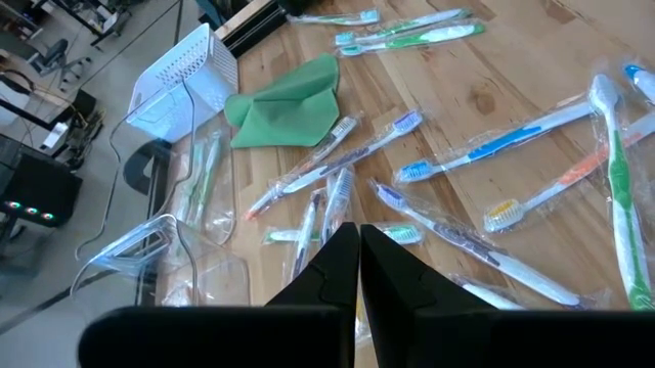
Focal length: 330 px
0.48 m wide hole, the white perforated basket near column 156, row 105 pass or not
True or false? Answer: True.
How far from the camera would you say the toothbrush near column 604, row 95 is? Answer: 25.0 cm.
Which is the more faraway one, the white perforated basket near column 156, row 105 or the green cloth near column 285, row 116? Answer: The white perforated basket.
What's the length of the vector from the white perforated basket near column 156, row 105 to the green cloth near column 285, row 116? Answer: 24.4 cm.
